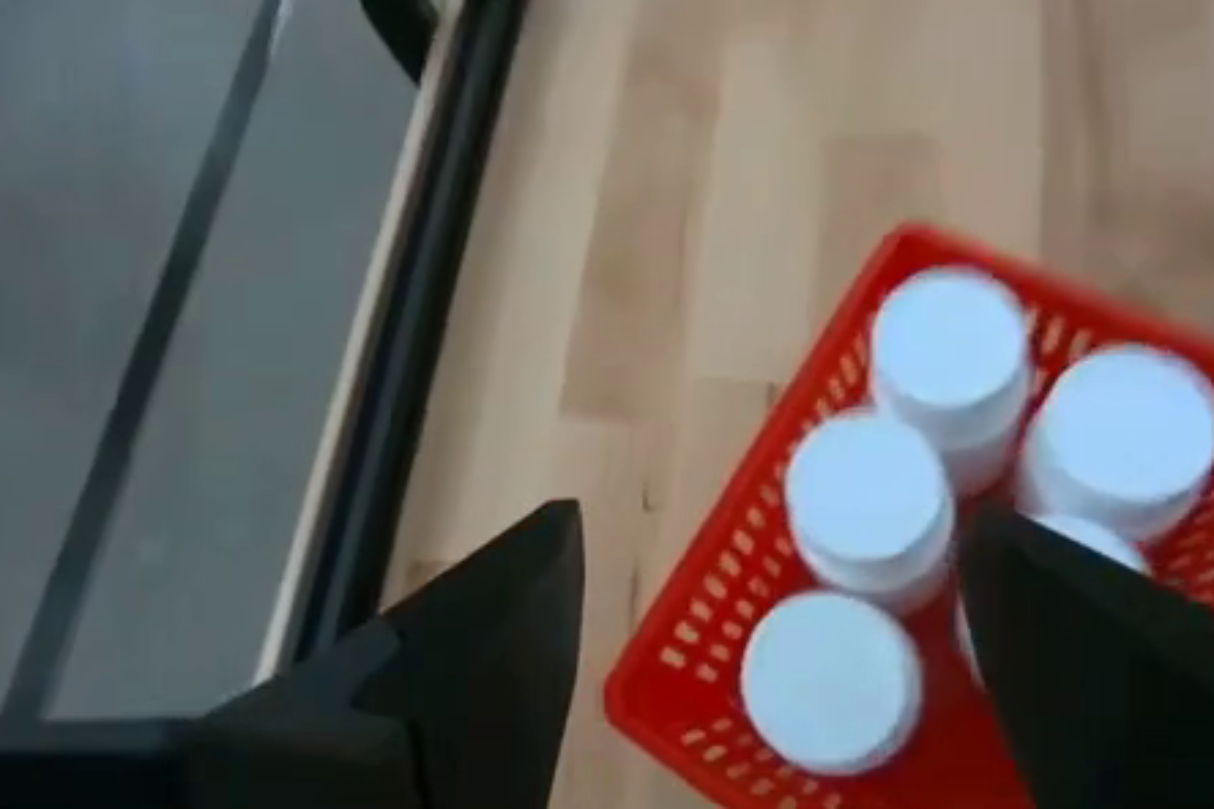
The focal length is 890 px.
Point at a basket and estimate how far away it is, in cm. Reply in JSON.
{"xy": [715, 602], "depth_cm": 22.7}
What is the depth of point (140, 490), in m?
1.442
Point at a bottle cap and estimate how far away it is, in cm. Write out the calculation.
Position in the image: (868, 493)
Edge pixels: (840, 589), (896, 421)
Size in pixels = sqrt((896 - 840)**2 + (589 - 421)**2) = 177 px
Physical size ~ 4.0 cm
Distance from the camera = focal length * physical size / size in pixels = 890 * 4.0 / 177 = 20.1 cm
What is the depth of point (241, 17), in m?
1.829
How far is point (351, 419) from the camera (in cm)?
31.3
